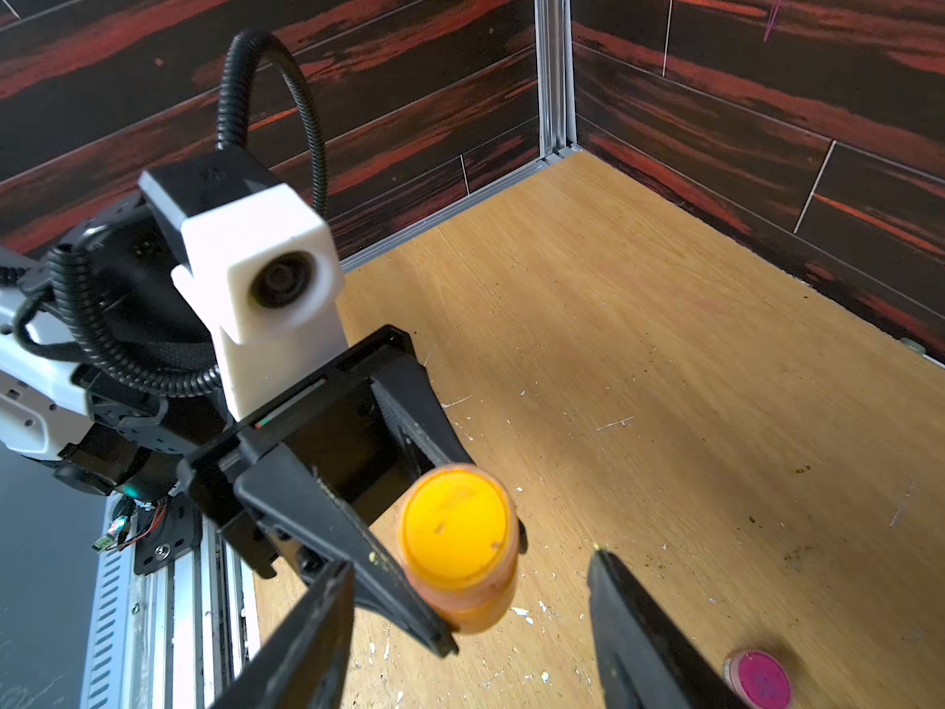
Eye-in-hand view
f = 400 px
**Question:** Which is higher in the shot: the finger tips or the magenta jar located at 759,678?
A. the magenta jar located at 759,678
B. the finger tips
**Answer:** B

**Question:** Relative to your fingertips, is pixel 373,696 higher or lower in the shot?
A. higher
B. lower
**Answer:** B

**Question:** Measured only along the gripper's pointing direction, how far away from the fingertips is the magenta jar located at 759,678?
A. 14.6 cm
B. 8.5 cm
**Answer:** B

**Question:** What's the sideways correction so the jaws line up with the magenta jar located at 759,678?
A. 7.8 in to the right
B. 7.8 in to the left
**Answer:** A

